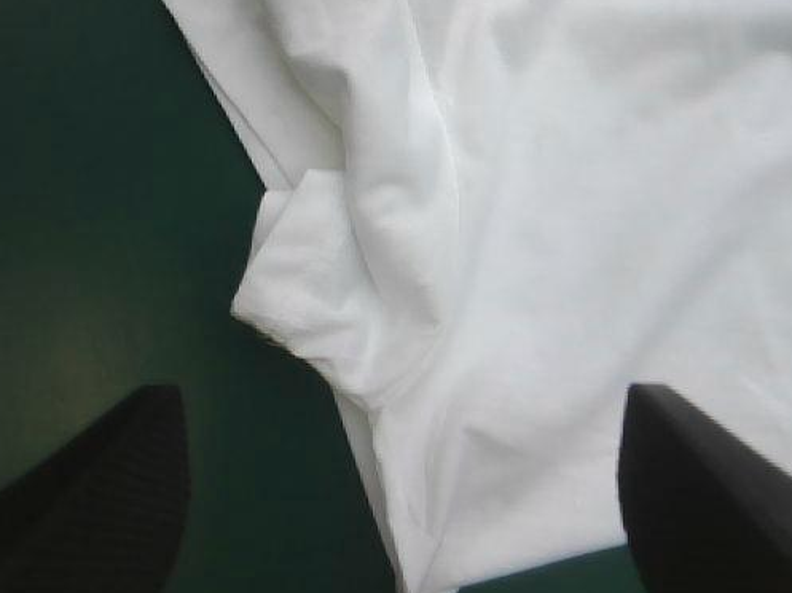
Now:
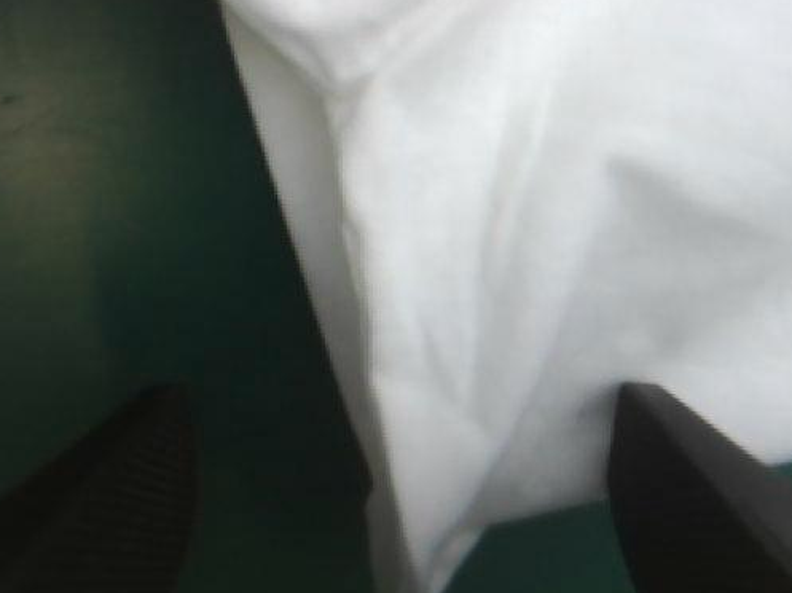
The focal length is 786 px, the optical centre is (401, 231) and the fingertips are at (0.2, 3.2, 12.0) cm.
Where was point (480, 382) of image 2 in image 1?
[428, 518]
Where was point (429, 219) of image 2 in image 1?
[405, 457]
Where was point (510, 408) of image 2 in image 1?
[439, 528]
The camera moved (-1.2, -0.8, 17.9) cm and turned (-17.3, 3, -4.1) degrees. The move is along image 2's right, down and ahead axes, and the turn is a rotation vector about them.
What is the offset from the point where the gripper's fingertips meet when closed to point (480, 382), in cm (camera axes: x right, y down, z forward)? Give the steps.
In image 1: (428, 518)
Lens distortion: small
Corrected for the turn = (428, 518) rotated by (17.3, -3, 4.1) degrees = (375, 269)
Shift in y = 269 - 382 = -113 px
Pixels from centre = 269 - 231 = 38 px
Depth = (focal length * move down - pixels from centre * move ahead) / shift = (786 * (-0.8) - 38 * 17.9) / (-113) = (-628.8 - 680.2) / (-113) = -1309 / (-113) = 11.6 cm
Right of the camera = (x - centre x) * depth / focal length = (480 - 401) * 11.6 / 786 = 1.2 cm
Down from the camera = (y - centre y) * depth / focal length = (382 - 231) * 11.6 / 786 = 2.2 cm
Offset = (right, down, depth) - fingertips = (1.2, 2.2, 11.6) - (0.2, 3.2, 12.0) = (1.0, -1.0, -0.4) cm
If I closed now, would that point be between the fingertips? yes
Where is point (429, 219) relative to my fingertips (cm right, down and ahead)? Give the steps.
In image 1: (405, 457)
Lens distortion: too large to triangulate
Estimated depth ≈ 10.3 cm
Right of the camera = (x - centre x) * depth / focal length = (429 - 401) * 10.3 / 786 = 0.4 cm
Down from the camera = (y - centre y) * depth / focal length = (219 - 231) * 10.3 / 786 = -0.2 cm
Offset = (right, down, depth) - fingertips = (0.4, -0.2, 10.3) - (0.2, 3.2, 12.0) = (0.2, -3.4, -1.7) cm
If I closed now, would that point be between the fingertips? no
